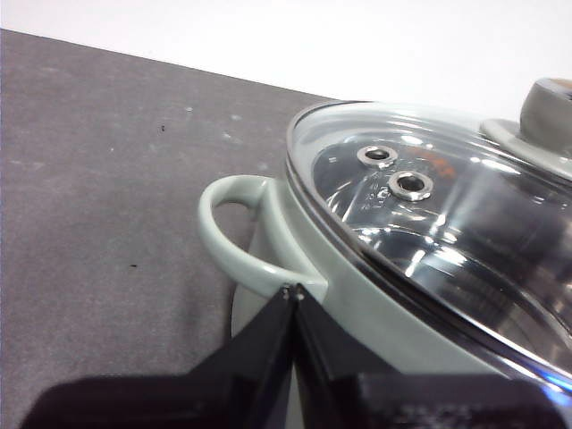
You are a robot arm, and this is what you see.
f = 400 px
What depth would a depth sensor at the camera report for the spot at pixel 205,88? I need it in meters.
0.637

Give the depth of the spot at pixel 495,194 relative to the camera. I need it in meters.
0.267

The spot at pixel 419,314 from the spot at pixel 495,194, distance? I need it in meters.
0.177

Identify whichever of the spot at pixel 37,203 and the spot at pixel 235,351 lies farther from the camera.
spot at pixel 37,203

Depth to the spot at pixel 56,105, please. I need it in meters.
0.462

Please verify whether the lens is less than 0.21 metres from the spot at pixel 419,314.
yes

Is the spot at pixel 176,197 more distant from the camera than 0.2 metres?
yes

